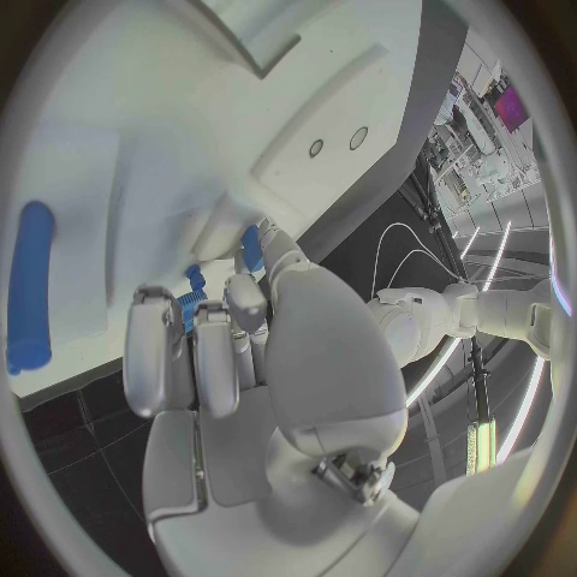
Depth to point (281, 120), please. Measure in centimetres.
7.3 centimetres
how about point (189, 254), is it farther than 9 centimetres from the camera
yes
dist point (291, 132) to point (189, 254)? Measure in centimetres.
10.0 centimetres
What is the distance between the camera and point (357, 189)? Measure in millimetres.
227 millimetres
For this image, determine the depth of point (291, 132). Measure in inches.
3.1 inches
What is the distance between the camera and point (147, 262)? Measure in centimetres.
8.6 centimetres
